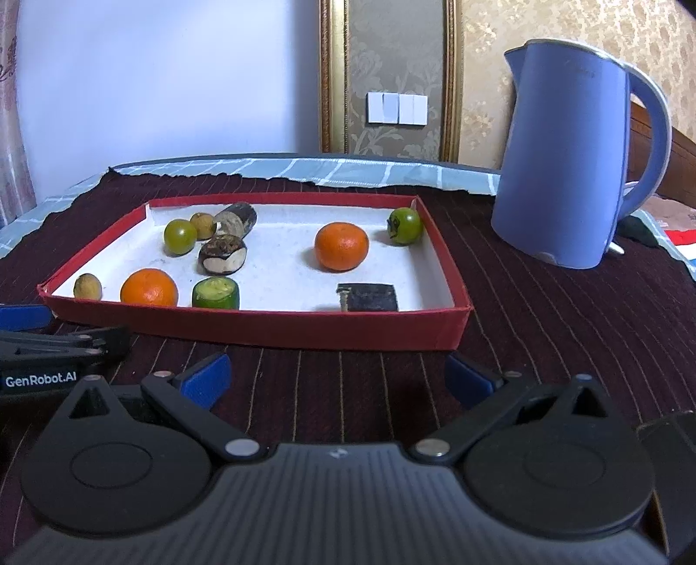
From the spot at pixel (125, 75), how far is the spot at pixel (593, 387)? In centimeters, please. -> 125.5 centimeters
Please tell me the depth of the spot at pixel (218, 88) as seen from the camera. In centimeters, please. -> 82.8 centimeters
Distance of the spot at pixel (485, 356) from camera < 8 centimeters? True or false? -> false
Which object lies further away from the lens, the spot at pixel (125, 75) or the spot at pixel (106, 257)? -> the spot at pixel (125, 75)
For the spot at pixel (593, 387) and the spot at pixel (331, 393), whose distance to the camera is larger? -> the spot at pixel (331, 393)
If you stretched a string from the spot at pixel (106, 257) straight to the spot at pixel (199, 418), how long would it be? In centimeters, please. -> 28.7 centimeters
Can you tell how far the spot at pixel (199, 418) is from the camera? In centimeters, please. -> 6.5 centimeters
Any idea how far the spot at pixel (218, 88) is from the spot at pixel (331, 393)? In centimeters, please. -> 98.7 centimeters
